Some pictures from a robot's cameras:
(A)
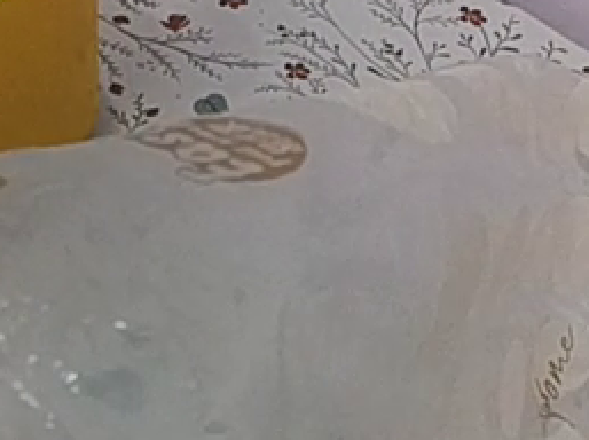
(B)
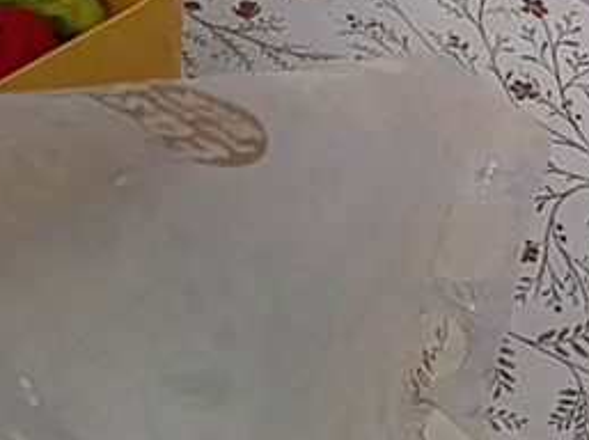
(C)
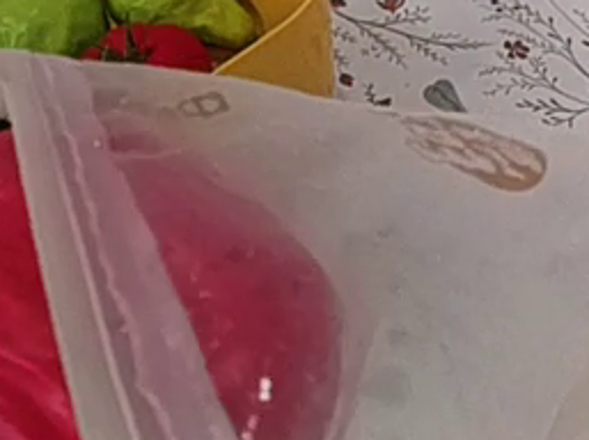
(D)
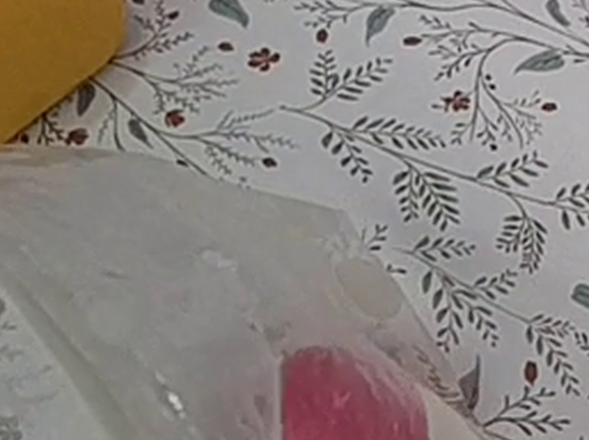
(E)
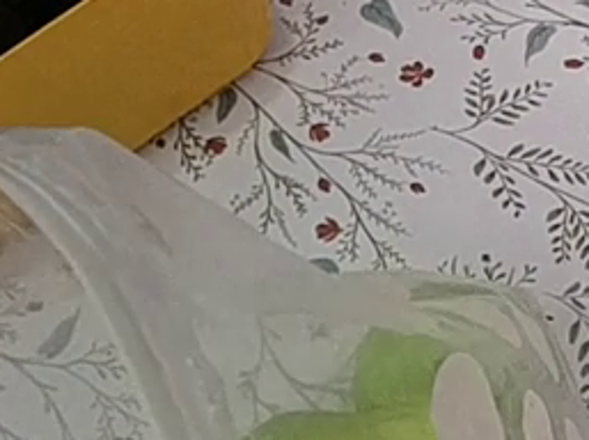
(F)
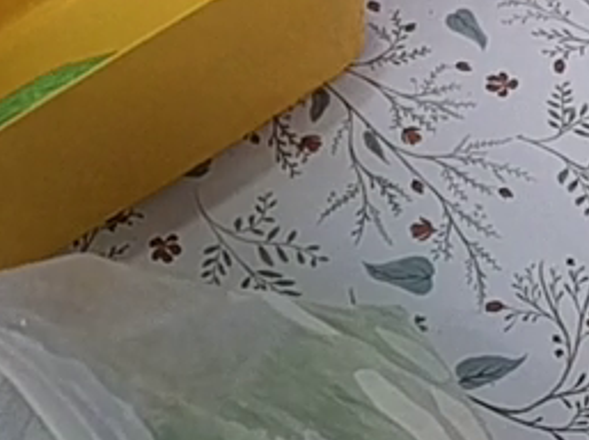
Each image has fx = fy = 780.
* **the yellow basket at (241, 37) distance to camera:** 34.2 cm
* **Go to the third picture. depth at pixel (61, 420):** 8.0 cm
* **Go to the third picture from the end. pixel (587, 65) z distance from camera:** 42.2 cm
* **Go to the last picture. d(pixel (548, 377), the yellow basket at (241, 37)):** 20.3 cm
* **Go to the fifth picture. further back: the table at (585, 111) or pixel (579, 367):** the table at (585, 111)
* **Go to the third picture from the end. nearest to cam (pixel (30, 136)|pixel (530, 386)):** pixel (530, 386)
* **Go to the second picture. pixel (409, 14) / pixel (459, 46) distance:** 3.7 cm
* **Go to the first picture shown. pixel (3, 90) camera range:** 29.8 cm
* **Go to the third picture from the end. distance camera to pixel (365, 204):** 37.9 cm
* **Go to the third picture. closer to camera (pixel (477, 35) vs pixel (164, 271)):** pixel (164, 271)
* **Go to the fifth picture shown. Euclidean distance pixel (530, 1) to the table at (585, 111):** 7.9 cm
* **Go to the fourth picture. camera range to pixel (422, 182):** 38.6 cm
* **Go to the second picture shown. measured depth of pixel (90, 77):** 30.1 cm
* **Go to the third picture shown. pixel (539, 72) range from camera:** 41.1 cm
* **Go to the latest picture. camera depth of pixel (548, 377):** 33.3 cm
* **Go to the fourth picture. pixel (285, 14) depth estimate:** 44.3 cm
